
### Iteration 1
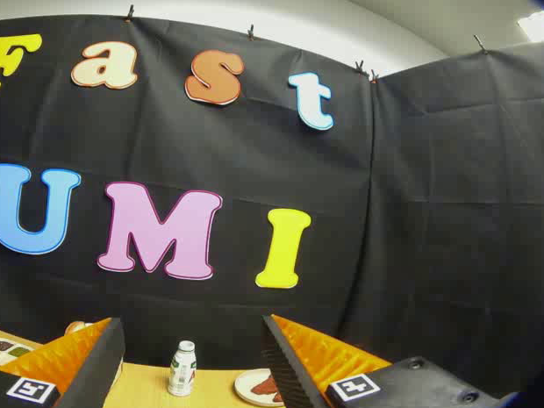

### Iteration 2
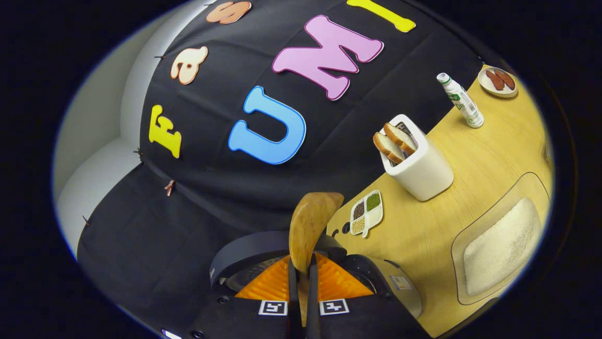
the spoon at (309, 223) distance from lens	11 cm
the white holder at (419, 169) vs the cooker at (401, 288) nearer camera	the cooker
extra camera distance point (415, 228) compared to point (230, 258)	16 cm
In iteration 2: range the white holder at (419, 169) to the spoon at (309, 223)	30 cm
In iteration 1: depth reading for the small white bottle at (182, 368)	54 cm
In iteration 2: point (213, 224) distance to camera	82 cm
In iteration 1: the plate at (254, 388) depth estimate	63 cm
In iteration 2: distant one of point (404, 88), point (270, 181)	point (270, 181)
